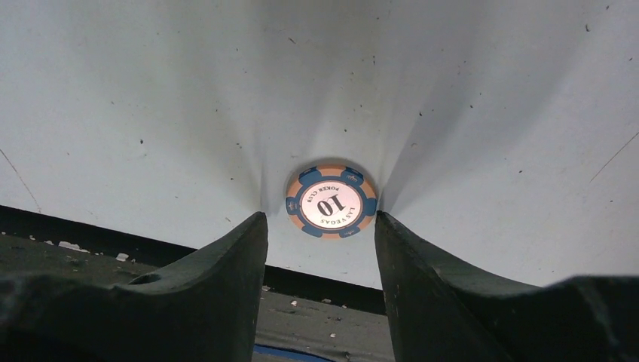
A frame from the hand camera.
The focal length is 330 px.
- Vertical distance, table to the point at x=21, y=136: 0.0 inches
